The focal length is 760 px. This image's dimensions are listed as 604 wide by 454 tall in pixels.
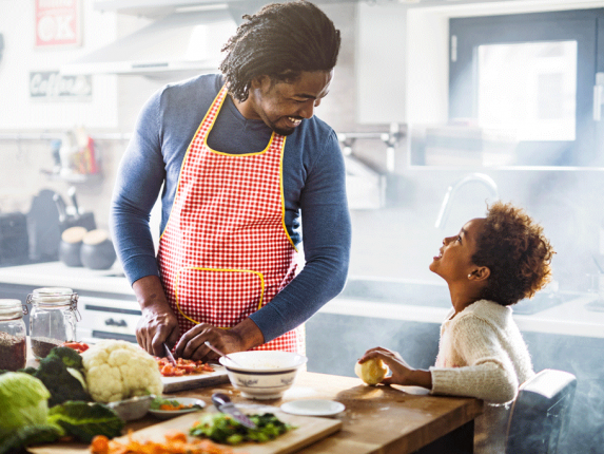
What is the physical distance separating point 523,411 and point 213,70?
2.39 meters

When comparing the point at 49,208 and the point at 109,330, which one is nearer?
the point at 109,330

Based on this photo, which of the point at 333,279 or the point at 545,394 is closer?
the point at 545,394

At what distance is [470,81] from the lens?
3.29 meters

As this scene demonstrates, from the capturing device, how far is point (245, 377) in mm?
1224

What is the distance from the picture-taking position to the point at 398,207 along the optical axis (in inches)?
130

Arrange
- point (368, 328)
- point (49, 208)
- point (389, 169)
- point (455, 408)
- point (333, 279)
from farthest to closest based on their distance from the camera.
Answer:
point (49, 208), point (389, 169), point (368, 328), point (333, 279), point (455, 408)

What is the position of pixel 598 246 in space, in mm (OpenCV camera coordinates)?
(1142, 75, 2960)

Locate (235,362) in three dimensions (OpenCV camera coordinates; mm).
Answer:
(-112, 229, 1272)

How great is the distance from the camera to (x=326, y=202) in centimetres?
169

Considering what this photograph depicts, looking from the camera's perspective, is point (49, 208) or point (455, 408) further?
point (49, 208)

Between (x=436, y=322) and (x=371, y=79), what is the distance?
1095mm

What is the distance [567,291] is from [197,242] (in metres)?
1.82

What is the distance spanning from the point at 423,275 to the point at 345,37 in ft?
3.49

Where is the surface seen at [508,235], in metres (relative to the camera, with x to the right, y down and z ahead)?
(0.45, 0.02, 1.68)

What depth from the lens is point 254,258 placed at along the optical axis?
5.64 ft

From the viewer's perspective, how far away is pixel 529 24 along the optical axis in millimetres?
3119

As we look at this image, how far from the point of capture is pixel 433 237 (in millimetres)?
3240

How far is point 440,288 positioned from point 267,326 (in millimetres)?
1642

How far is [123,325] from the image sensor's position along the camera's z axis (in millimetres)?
3115

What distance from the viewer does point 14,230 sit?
153 inches

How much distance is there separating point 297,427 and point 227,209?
0.74m

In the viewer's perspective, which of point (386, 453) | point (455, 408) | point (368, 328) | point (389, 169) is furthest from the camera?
point (389, 169)
